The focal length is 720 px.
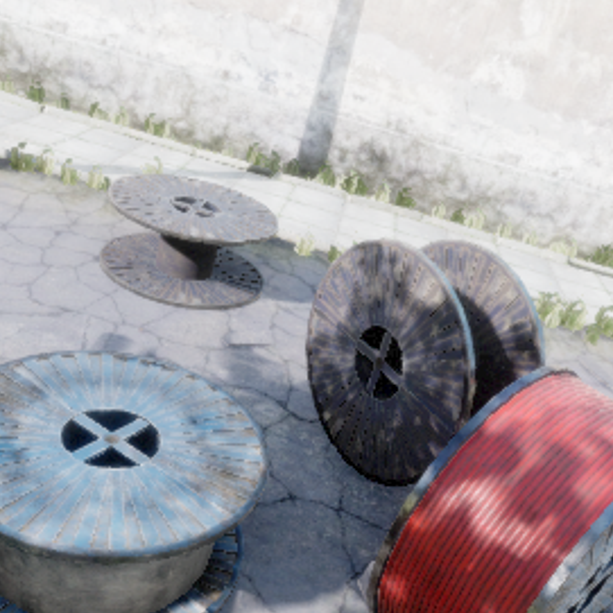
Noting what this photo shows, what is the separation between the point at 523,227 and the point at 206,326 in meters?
8.56

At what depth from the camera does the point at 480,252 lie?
20.5ft

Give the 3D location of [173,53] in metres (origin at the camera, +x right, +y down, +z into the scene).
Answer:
(-2.52, -4.78, 14.10)

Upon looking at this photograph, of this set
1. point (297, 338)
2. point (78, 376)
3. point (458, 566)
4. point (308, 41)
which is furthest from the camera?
point (308, 41)

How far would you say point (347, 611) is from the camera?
4976mm

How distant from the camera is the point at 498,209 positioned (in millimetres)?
14429

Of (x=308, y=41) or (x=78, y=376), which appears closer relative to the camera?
(x=78, y=376)

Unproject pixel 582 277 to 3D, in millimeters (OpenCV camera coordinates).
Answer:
(5161, -522, 13490)

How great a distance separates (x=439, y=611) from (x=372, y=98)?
37.9ft

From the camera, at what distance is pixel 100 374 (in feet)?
17.4

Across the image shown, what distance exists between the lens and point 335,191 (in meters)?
14.0

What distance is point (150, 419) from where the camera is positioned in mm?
4953

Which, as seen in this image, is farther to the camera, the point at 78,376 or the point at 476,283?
the point at 476,283

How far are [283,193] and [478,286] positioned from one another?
762cm

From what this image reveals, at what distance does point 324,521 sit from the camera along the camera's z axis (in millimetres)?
5757

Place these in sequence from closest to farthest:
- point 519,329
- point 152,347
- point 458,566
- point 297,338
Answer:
point 458,566, point 519,329, point 152,347, point 297,338

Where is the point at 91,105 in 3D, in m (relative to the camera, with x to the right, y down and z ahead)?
(-4.18, -3.89, 14.42)

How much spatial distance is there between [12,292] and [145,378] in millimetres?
3166

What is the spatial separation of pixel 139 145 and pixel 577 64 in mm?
8145

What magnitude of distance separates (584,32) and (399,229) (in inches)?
186

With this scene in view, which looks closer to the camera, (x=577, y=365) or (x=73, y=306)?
(x=73, y=306)

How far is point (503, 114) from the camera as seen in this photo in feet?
45.0

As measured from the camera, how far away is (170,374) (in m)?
5.52
